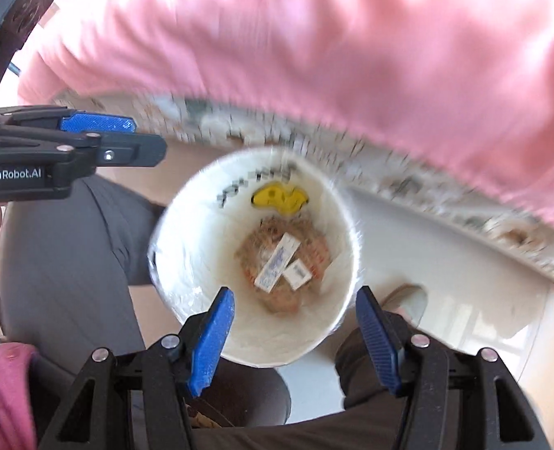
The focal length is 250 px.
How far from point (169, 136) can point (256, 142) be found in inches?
6.33

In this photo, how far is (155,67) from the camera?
0.182 metres

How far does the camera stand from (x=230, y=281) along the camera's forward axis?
459mm

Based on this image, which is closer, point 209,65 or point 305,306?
point 209,65

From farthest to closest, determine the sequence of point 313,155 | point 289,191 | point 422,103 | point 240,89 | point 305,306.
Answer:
point 305,306, point 289,191, point 313,155, point 240,89, point 422,103

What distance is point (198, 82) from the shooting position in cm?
19.1

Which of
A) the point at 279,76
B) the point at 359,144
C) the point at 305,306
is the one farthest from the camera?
the point at 305,306

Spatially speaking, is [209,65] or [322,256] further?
[322,256]

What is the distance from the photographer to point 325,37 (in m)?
0.112

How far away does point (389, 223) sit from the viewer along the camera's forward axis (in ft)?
1.679

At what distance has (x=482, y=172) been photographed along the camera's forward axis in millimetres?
128

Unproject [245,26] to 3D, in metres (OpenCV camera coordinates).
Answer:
(-0.023, -0.128, 0.124)

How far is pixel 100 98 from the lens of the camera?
299 millimetres

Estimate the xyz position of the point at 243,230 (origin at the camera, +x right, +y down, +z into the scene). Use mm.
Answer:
(-65, 11, 481)

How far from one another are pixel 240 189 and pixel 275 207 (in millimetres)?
83

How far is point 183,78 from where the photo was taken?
0.189 m

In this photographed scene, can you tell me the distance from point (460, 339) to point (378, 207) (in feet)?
1.221

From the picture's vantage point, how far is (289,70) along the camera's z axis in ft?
0.482

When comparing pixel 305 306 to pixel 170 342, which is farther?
pixel 305 306

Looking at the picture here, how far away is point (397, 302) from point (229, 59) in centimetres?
47.6

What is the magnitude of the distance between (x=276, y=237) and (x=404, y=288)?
0.294m

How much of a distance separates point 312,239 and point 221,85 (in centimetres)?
35.9

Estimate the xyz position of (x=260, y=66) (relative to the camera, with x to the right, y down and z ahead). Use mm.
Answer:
(-13, -113, 154)
